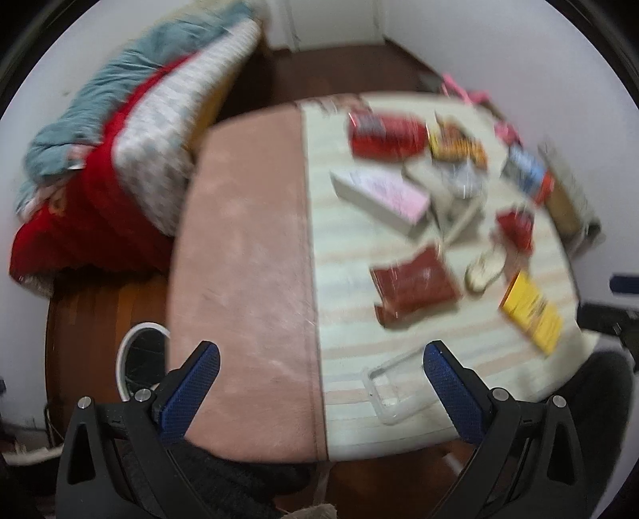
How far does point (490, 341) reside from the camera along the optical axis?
0.21 metres

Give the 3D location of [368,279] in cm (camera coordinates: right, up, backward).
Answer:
(4.9, -1.0, -25.1)

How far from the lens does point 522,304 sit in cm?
20.4

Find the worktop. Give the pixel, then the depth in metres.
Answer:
(248, 239), 0.289 metres

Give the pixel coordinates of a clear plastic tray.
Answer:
(385, 389)

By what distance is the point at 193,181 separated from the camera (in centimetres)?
35.2

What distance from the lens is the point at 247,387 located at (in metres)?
0.22

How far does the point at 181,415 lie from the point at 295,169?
32.2 cm

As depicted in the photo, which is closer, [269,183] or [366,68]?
[269,183]

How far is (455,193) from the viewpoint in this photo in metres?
0.22

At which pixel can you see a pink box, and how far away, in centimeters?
[385,194], 24.9 centimeters

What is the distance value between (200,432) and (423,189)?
1.224 feet

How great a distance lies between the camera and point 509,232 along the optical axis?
0.24 meters

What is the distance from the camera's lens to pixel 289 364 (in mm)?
227

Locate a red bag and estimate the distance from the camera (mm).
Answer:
(385, 135), 274 mm

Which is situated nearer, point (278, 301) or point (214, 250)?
point (278, 301)

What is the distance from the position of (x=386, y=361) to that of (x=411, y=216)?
14.6 cm

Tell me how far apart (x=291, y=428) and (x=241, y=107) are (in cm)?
159.8

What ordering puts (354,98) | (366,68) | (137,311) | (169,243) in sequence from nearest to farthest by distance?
1. (354,98)
2. (169,243)
3. (137,311)
4. (366,68)

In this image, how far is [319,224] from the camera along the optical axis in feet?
0.93

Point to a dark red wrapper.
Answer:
[415,286]

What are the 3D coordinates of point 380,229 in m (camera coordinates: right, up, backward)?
(0.068, 0.046, -0.271)
